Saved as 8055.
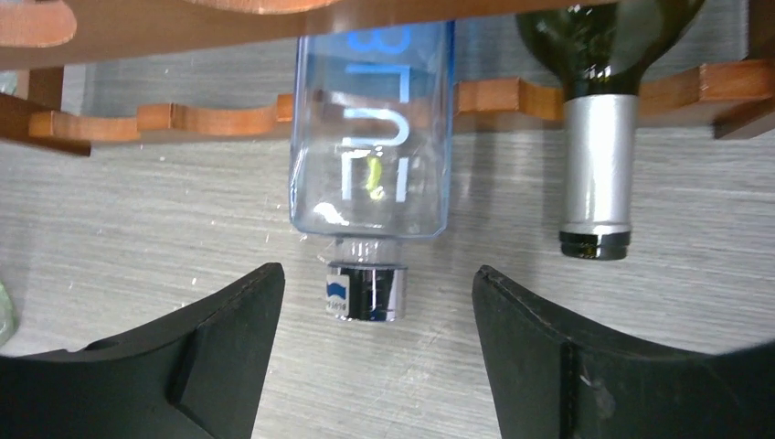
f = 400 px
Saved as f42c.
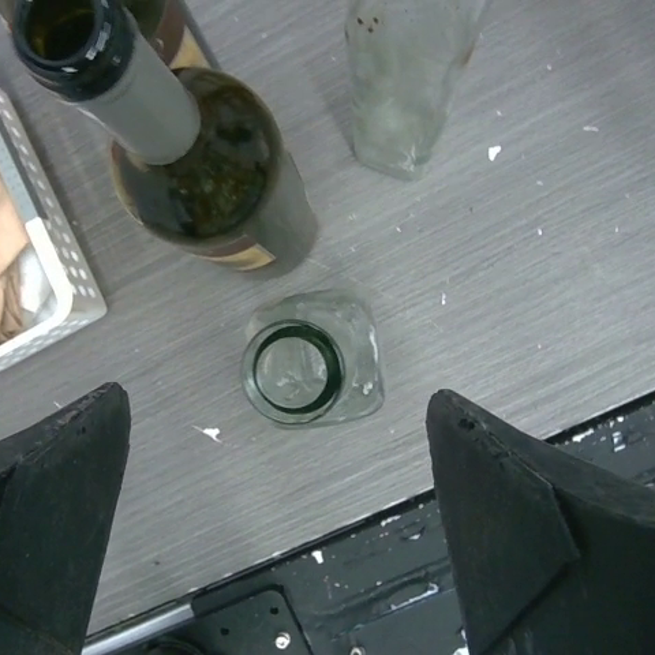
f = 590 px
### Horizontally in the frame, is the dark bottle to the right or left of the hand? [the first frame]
right

